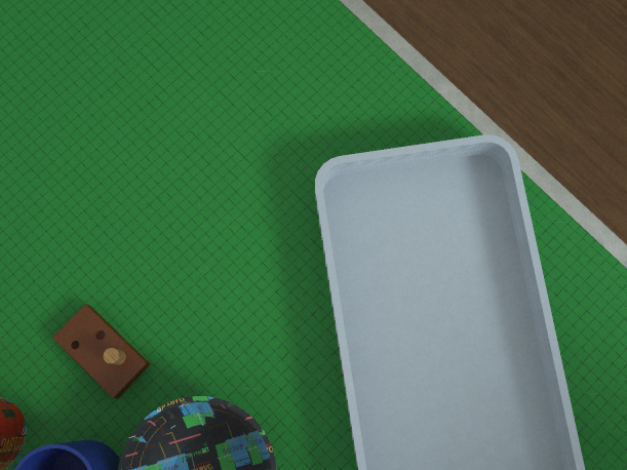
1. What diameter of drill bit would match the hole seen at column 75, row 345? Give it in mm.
7
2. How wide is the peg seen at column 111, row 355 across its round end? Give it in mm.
13
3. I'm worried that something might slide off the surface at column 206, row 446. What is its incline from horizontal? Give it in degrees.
0
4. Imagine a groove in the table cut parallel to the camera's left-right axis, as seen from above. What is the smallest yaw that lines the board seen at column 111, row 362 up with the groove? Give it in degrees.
43
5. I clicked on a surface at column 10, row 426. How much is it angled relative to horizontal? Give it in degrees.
90
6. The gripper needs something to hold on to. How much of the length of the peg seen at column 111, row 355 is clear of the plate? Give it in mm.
24
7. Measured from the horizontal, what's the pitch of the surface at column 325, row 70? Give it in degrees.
0
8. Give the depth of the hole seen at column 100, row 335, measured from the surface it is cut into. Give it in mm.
5
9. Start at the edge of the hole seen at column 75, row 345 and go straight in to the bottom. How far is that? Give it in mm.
8
